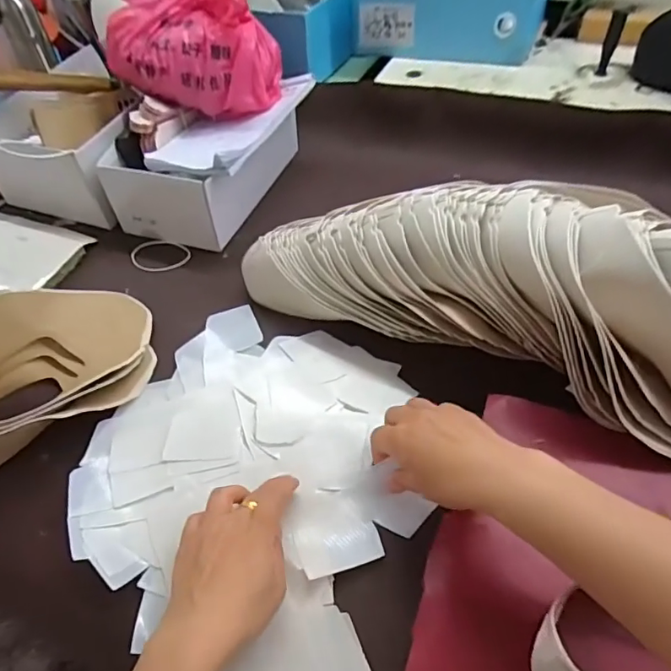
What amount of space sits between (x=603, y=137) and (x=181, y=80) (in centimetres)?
51.3

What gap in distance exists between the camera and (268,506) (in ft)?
1.19

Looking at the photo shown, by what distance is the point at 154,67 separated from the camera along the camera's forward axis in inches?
24.62

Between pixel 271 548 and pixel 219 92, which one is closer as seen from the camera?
pixel 271 548

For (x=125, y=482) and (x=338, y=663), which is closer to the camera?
(x=338, y=663)

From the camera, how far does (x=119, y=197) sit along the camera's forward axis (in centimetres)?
64.0

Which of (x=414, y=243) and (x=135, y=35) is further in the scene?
(x=135, y=35)

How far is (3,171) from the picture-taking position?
69.9 cm

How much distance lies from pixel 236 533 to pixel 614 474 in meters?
0.30

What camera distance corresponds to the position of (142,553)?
1.195 ft

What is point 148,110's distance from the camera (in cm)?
63.5

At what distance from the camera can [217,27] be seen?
0.62 m

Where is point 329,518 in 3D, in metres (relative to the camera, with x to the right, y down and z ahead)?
(-0.005, 0.151, 0.394)

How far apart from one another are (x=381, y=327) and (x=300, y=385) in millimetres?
95

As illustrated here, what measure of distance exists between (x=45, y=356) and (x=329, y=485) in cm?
33.3

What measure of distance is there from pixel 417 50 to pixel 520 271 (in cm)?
49.2

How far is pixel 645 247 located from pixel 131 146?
0.57 meters

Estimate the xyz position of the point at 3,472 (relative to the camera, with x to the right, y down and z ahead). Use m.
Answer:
(-0.309, 0.128, 0.432)

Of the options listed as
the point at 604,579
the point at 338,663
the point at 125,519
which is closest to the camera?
the point at 604,579

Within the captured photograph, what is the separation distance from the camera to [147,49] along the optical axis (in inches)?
24.45

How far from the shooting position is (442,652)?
313 mm

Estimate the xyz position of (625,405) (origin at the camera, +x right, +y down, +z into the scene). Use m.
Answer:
(0.213, 0.056, 0.392)

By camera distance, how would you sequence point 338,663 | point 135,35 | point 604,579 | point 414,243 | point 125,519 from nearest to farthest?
point 604,579, point 338,663, point 125,519, point 414,243, point 135,35
